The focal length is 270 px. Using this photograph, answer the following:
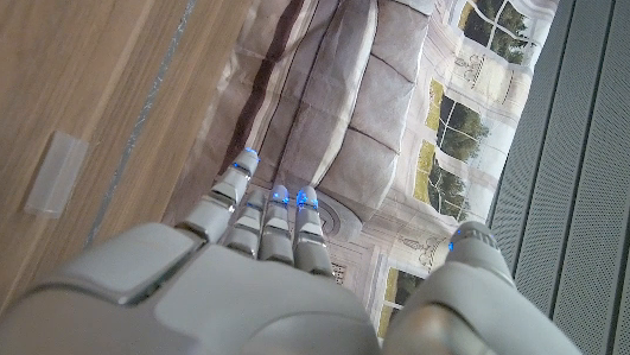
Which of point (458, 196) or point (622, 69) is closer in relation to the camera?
point (458, 196)

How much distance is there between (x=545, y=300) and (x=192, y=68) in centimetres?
160.5

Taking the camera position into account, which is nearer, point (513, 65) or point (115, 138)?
point (115, 138)

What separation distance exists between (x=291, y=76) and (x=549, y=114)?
1.654 metres

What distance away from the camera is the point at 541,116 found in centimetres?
159.4

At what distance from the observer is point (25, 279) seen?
21.7cm

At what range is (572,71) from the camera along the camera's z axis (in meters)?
1.551

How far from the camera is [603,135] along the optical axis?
1291 mm

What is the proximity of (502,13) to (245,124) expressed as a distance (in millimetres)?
862

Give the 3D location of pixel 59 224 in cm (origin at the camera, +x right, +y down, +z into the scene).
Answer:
(-24.0, 4.1, 23.9)

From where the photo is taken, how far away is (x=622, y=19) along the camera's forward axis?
144.8cm

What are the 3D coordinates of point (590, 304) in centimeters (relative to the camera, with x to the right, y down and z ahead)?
(110.2, 47.3, 106.9)

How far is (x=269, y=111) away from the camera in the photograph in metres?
0.601

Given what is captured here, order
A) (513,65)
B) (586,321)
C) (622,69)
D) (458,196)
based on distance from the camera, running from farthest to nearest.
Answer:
(622,69), (586,321), (513,65), (458,196)

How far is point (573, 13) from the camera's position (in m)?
1.692

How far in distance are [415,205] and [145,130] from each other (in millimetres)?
572

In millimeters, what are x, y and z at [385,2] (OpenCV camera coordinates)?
(175, -404, 710)

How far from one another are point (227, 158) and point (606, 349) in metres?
1.470

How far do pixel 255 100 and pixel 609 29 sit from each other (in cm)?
194.3

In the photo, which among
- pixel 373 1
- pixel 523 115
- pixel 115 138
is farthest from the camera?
pixel 523 115

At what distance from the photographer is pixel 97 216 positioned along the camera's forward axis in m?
0.299

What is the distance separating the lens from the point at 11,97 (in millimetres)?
161

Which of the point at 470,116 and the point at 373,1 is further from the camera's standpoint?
the point at 470,116
